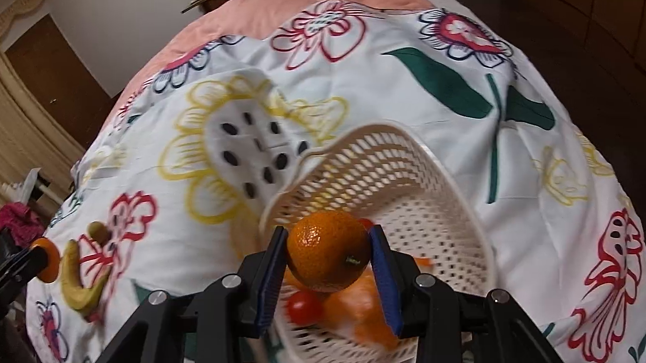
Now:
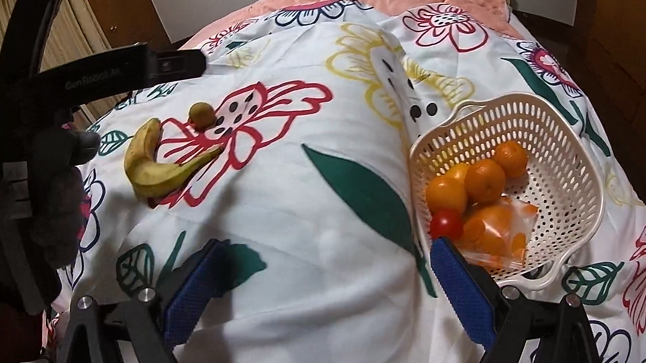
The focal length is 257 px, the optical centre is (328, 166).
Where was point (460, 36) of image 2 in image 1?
[333, 42]
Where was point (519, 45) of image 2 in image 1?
[421, 18]
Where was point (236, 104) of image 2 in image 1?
[116, 217]
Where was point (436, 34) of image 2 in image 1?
[307, 48]
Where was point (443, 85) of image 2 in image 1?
[309, 118]
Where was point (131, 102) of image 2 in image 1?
[59, 215]
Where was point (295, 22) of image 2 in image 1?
[169, 85]
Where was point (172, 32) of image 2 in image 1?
[109, 87]
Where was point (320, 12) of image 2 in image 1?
[189, 66]
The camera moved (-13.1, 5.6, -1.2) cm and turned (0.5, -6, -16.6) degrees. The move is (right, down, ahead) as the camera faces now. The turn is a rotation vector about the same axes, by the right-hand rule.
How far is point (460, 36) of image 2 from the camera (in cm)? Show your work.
Same point in image 1: (333, 42)
Lens distortion: too large to triangulate
Depth by eye ≈ 35.5 cm
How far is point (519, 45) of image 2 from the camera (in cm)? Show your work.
Same point in image 1: (421, 18)
Lens distortion: too large to triangulate
Depth by eye ≈ 41.4 cm
